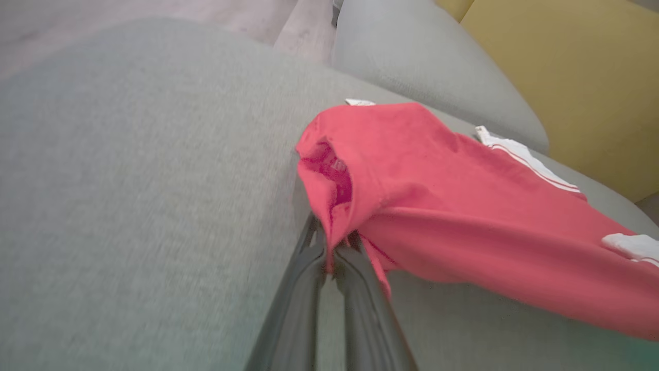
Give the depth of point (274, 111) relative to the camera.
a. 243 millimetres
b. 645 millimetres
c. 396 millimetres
a
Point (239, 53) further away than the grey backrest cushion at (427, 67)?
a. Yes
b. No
b
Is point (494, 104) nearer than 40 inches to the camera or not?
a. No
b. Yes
b
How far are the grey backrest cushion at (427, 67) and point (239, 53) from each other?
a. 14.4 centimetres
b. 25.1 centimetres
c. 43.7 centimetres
c
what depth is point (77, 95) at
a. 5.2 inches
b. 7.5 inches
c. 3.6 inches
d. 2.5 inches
b
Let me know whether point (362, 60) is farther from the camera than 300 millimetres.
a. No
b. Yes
b
